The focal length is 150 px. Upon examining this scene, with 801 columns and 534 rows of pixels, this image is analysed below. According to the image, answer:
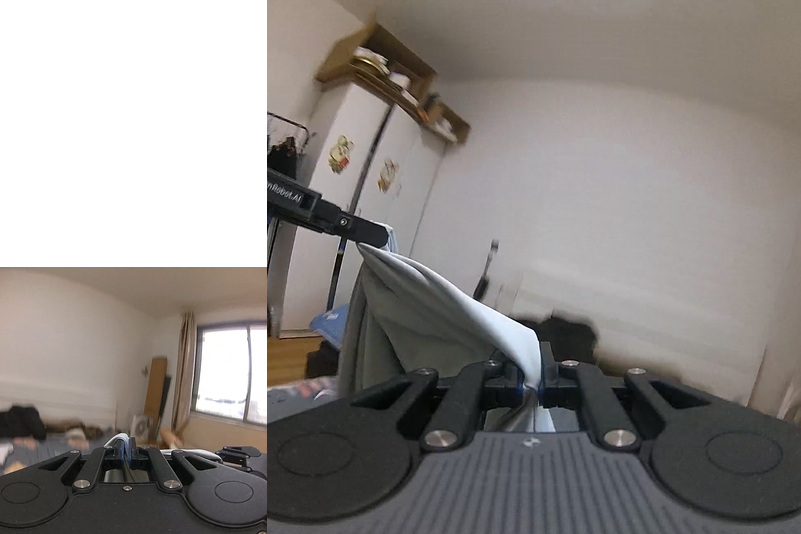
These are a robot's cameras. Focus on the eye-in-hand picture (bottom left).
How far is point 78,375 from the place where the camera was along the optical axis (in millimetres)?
1877

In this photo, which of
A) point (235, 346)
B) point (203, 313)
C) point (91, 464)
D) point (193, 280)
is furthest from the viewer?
point (203, 313)

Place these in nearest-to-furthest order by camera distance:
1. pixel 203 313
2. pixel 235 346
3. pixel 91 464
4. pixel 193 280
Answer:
1. pixel 91 464
2. pixel 193 280
3. pixel 235 346
4. pixel 203 313

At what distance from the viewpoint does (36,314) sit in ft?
4.62

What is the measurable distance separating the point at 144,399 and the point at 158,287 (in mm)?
1823

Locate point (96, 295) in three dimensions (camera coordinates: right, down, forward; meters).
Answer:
(-0.530, -1.586, 1.862)

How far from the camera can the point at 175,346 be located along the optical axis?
88.93 inches

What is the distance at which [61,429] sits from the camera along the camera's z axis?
1.49 meters

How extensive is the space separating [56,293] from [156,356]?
187.7 cm

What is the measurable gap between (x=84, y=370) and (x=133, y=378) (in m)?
0.82

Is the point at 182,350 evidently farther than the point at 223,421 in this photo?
Yes

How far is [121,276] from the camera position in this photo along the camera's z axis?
5.090 ft

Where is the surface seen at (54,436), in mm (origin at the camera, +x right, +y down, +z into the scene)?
(-821, 373, 1421)

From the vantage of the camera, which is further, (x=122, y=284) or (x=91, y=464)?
(x=122, y=284)

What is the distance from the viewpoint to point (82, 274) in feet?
4.86

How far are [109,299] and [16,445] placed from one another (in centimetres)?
229.8

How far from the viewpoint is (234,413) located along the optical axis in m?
1.60

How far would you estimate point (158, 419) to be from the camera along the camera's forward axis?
2.34m

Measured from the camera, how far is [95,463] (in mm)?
78

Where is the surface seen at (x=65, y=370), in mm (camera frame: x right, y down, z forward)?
(-851, -380, 1759)

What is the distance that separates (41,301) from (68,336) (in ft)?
2.14

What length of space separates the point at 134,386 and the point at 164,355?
0.71 metres
